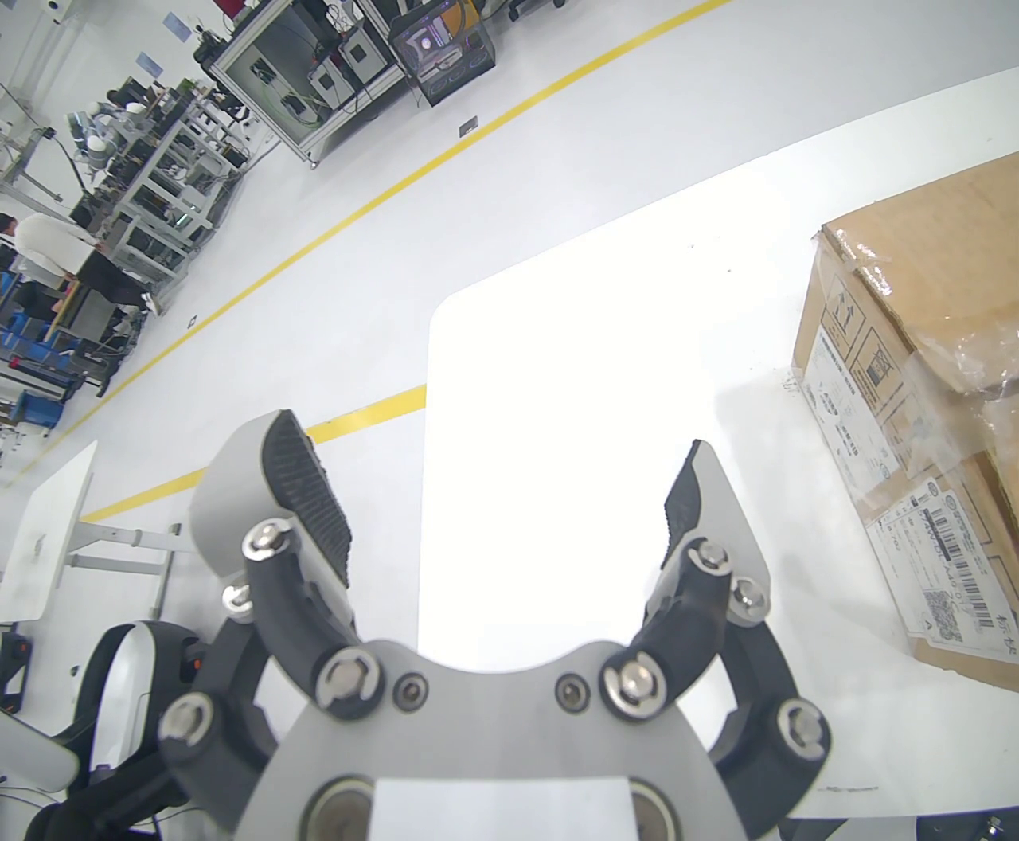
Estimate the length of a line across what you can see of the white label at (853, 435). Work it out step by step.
Actual size ≈ 10.1 cm
Edges: (811, 350), (878, 484)
Size in pixels = √((878 − 811)² + (484 − 350)²) = 150 px
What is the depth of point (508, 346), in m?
0.502
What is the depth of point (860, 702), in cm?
23.3
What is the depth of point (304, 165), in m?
3.248
